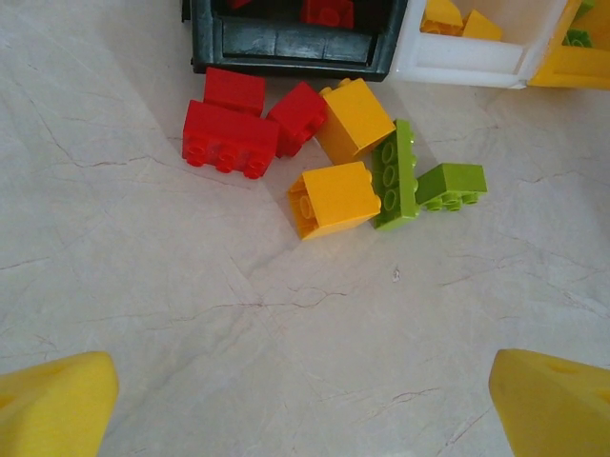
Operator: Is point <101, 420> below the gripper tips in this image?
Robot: Yes
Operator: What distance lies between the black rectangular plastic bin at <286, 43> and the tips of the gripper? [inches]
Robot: Approximately 7.2 in
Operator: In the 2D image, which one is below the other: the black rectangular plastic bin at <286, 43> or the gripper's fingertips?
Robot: The gripper's fingertips
